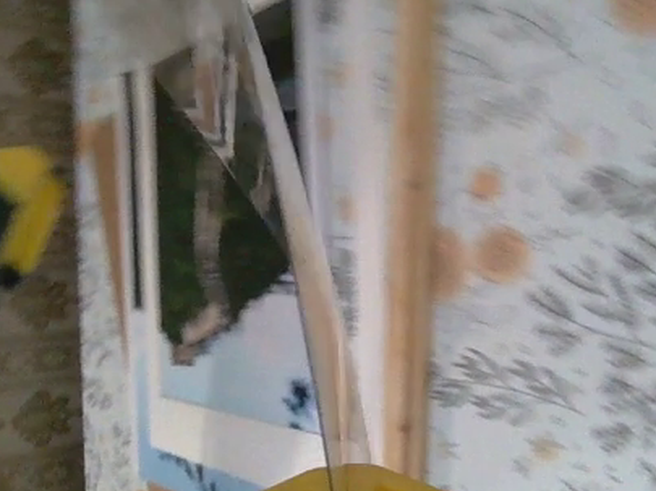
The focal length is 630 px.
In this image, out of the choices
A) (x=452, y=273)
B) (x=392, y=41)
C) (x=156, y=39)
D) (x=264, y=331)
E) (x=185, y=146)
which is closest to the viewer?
(x=452, y=273)

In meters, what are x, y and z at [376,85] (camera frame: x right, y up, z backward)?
(0.030, 0.097, -0.384)

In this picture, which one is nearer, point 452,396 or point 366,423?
point 452,396

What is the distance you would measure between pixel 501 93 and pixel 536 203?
6.0cm

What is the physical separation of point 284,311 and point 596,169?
0.237 meters

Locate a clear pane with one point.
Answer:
(268,240)

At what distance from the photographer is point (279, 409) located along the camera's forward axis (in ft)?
1.485

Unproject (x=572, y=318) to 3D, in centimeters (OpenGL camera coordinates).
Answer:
(11.5, -3.4, -29.4)

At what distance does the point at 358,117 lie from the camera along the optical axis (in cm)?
39.5

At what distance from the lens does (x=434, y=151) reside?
0.351 meters

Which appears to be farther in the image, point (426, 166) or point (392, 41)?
point (392, 41)

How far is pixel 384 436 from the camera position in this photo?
1.195 ft

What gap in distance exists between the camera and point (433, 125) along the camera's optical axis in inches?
13.81

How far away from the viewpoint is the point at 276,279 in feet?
1.487

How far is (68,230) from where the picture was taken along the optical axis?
0.786 metres

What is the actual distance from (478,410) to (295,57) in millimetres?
262

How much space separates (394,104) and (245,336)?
0.705ft

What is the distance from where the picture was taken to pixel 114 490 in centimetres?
65.9
